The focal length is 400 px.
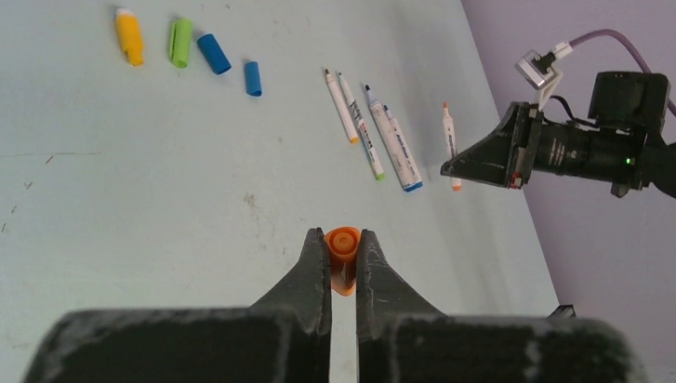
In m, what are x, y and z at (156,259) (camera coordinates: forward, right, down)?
(0.272, -0.122, 0.046)

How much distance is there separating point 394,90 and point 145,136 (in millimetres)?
340

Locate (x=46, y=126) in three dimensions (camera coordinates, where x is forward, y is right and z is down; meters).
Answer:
(0.249, -0.178, -0.040)

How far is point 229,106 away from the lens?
346 mm

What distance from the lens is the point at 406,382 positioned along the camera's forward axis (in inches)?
1.23

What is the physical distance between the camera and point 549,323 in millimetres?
34

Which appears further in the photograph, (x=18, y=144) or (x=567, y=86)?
(x=567, y=86)

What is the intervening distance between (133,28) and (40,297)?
0.622 feet

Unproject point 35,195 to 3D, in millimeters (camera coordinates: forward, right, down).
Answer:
(236, -175, 2)

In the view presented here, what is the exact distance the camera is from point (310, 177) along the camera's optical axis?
0.388 m

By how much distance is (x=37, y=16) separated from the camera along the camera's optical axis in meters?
0.263

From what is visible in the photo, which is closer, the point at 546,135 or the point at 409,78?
the point at 546,135

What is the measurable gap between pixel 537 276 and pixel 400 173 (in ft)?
1.309

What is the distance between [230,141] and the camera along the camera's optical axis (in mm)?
337

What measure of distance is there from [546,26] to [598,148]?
433mm

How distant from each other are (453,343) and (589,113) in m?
0.495

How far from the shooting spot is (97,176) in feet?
0.856

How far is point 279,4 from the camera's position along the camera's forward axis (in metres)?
0.425

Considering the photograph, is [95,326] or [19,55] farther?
[19,55]

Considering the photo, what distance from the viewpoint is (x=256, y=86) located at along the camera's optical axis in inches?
14.25

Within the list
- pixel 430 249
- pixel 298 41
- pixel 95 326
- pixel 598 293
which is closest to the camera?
pixel 95 326

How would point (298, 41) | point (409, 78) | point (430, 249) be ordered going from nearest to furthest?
1. point (298, 41)
2. point (430, 249)
3. point (409, 78)

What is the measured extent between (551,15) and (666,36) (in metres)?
0.189
